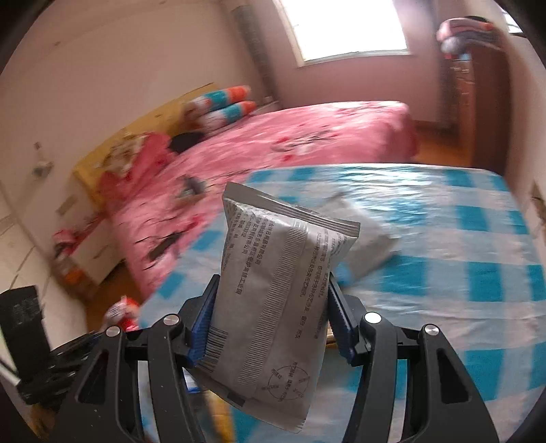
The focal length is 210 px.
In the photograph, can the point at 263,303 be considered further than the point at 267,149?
No

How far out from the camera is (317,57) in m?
2.032

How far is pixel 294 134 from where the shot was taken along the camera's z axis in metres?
1.012

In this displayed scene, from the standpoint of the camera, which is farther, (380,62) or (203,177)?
(380,62)

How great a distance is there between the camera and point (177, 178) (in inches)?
46.66

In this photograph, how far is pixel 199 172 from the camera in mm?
1090

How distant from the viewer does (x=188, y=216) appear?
0.736 metres

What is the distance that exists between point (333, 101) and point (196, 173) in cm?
211.8

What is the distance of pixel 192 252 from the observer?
0.378m

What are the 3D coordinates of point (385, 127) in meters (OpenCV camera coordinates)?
(0.525, -0.470, 0.824)

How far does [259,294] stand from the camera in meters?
0.096

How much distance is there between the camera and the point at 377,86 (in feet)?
5.940

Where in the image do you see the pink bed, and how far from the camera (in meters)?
(307, 143), 0.843 meters

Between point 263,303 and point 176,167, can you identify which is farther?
point 176,167

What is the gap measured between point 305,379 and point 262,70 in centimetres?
322.8

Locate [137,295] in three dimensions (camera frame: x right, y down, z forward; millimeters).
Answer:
(-984, 502, 1204)

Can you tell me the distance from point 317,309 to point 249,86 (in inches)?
128.90

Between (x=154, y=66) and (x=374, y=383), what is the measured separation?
280.4cm
